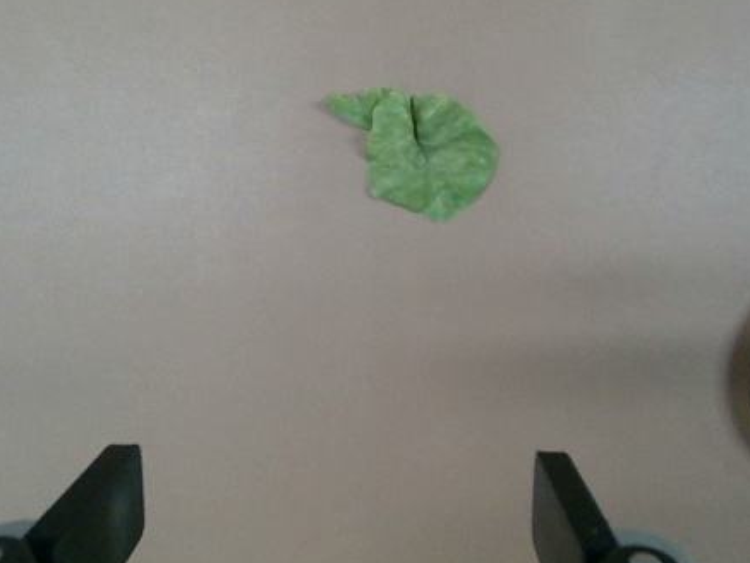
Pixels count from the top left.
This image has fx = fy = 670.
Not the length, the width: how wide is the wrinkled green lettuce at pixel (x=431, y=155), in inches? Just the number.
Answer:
3.9
